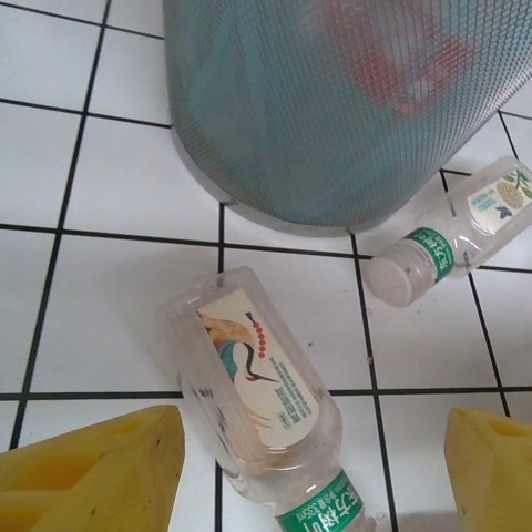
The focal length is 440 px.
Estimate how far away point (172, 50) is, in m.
0.26
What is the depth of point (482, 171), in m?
0.35
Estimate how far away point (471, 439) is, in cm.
8.1
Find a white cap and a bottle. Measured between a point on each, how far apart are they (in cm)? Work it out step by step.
White cap: at (400, 274), depth ≈ 27.9 cm
Bottle: at (495, 204), depth ≈ 31.4 cm
Difference across the image ≈ 9.1 cm
Depth difference = 31.4 - 27.9 = 3.5 cm
Straight-line distance = √(difference across the image² + depth difference²) = √(9.1² + 3.5²) = 9.7 cm
